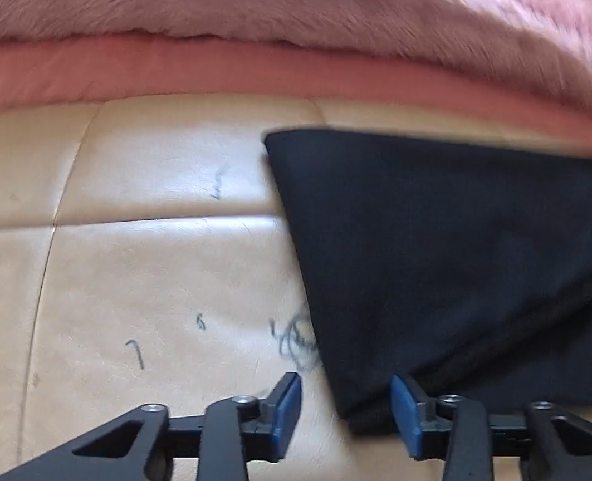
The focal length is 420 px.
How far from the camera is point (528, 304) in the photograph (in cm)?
23.1

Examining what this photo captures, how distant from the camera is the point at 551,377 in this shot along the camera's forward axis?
0.20m

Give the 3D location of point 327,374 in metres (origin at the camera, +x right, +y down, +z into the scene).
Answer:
(0.014, 0.062, 0.184)

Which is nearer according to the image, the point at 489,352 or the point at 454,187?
the point at 489,352

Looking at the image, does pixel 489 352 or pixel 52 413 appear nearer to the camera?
pixel 52 413

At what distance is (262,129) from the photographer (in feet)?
1.07

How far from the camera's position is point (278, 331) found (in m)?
0.21

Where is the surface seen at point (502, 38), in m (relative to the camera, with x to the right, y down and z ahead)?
(0.250, -0.265, 0.432)

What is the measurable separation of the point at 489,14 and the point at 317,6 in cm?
24.1

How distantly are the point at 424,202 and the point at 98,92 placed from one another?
1.006ft

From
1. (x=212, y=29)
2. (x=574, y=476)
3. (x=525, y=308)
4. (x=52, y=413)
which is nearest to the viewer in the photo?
(x=574, y=476)

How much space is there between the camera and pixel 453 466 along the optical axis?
64mm

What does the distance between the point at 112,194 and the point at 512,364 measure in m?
0.27

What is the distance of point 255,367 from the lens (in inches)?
7.48

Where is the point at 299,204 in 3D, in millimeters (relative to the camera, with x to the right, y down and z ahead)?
(2, -23, 257)

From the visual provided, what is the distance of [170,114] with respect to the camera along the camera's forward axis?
330 millimetres

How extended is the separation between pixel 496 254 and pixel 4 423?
0.31 m

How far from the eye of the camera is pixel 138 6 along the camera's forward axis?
1.118ft

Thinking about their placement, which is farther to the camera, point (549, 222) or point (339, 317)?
point (549, 222)

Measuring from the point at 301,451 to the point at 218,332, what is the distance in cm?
7.1

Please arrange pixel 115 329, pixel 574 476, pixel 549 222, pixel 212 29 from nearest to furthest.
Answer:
1. pixel 574 476
2. pixel 115 329
3. pixel 549 222
4. pixel 212 29

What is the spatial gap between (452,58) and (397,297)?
13.81 inches

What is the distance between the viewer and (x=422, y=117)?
0.39m
